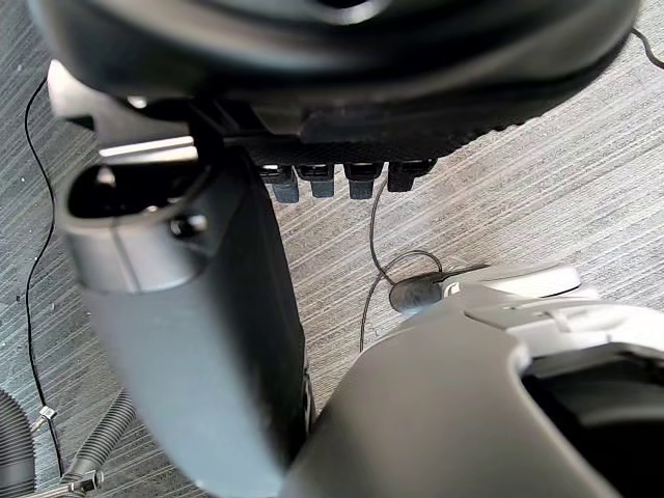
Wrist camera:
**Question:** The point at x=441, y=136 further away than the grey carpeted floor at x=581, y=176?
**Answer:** no

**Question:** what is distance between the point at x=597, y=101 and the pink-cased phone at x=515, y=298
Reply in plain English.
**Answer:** There isn't a pink-cased phone in this view.

